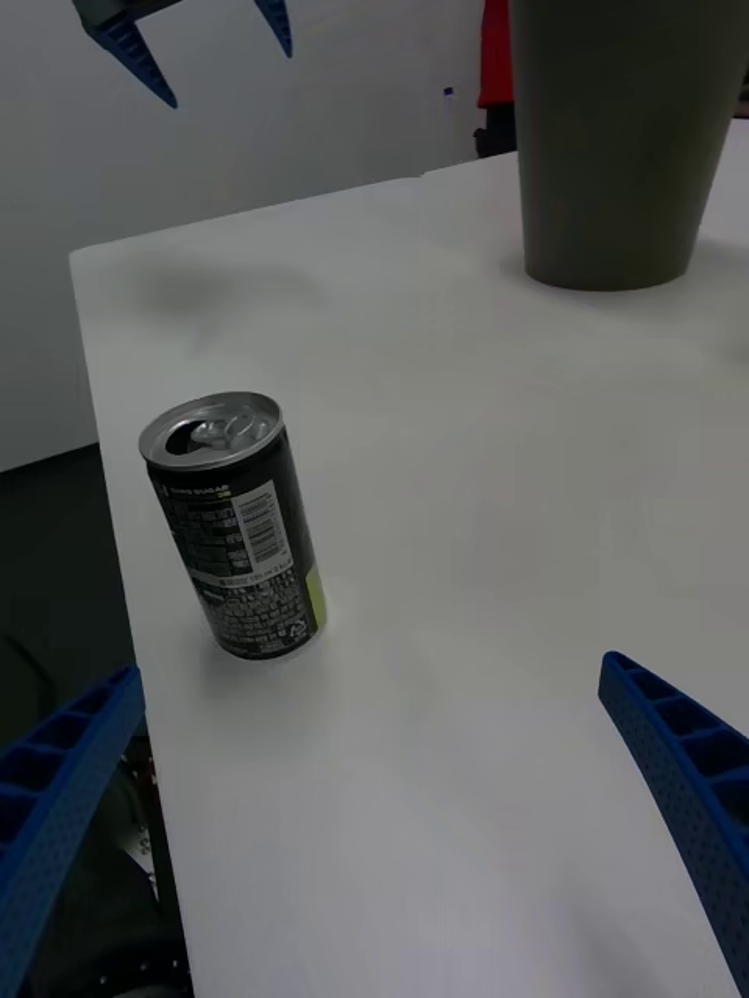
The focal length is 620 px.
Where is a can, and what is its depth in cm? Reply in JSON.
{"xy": [236, 523], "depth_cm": 21.4}
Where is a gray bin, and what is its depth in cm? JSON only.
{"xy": [624, 141], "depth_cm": 47.5}
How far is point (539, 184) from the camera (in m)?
0.54
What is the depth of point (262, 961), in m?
0.17
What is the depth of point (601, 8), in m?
0.42
